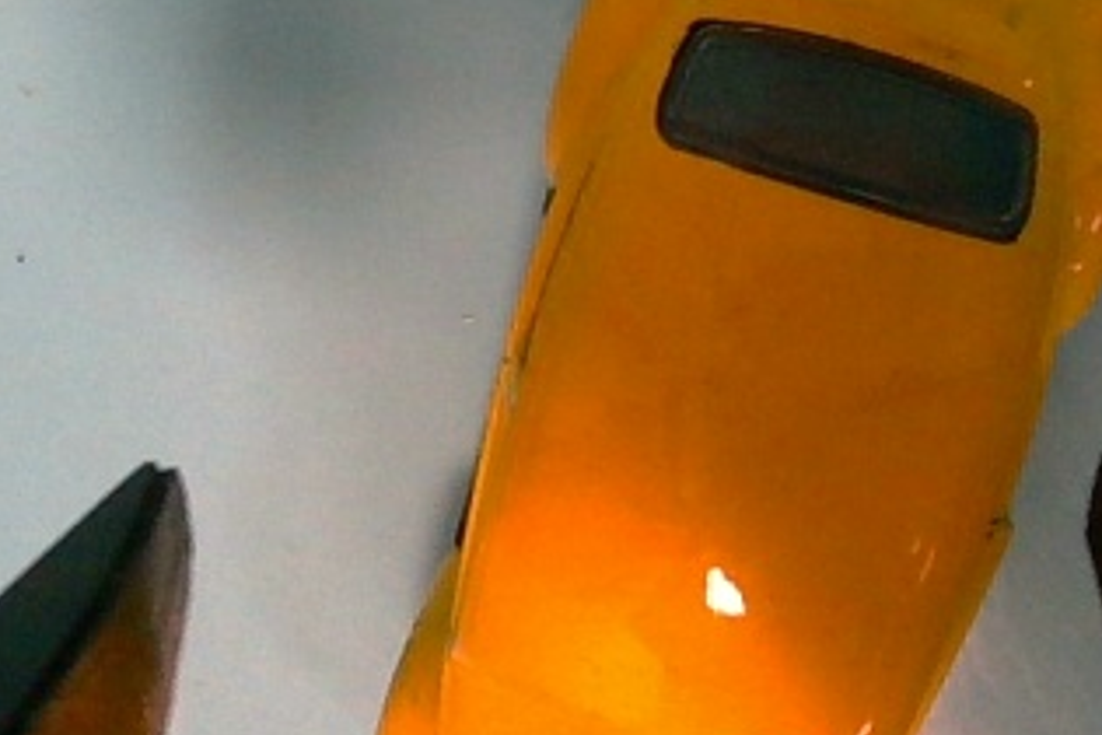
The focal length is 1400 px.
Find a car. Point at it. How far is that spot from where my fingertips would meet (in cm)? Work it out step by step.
Where the fingertips would meet: pixel (610, 476), depth ~ 10.2 cm
Car: pixel (844, 134), depth ~ 9.3 cm
Forward = object depth - fingertip depth = 9.3 - 10.2 = -0.9 cm
Right of the fingertips ~ 1.5 cm
Down from the fingertips ~ -2.4 cm
Total distance = sqrt(forward**2 + right**2 + down**2) = sqrt((-0.9)**2 + 1.5**2 + (-2.4)**2) = 3.0 cm
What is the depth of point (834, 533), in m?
0.091
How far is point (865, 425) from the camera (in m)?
0.091
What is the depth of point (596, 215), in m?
0.095
